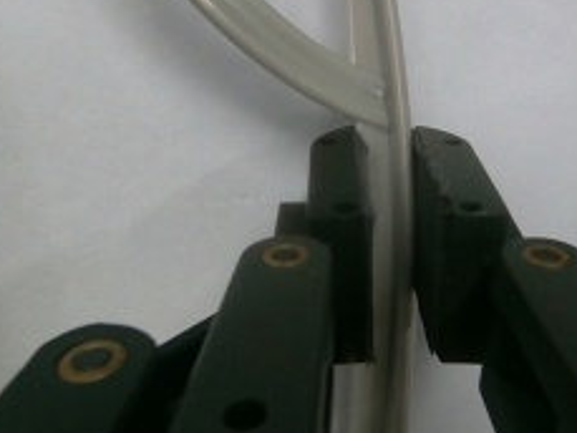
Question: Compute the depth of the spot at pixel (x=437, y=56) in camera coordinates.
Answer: 11.2 centimetres

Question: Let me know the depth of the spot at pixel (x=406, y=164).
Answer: 9.4 centimetres

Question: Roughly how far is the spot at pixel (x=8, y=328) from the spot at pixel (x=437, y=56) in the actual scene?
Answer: 9.5 centimetres

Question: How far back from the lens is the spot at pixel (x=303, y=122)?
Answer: 10.6 centimetres

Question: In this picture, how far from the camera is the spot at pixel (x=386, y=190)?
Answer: 9.5 centimetres

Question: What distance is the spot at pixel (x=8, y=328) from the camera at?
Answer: 9.9 centimetres

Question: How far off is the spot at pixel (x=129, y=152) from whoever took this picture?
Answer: 10.5 centimetres

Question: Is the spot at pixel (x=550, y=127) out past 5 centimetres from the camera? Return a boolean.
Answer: true

